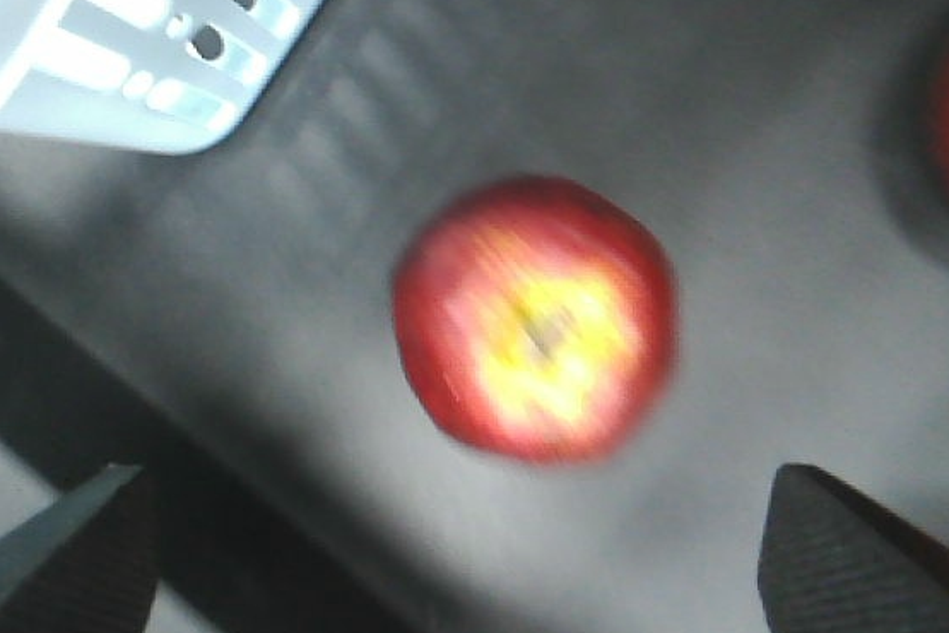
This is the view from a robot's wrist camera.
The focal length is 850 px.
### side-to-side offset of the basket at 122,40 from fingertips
left by 7.3 cm

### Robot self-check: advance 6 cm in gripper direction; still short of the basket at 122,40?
yes

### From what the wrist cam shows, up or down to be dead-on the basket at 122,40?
up

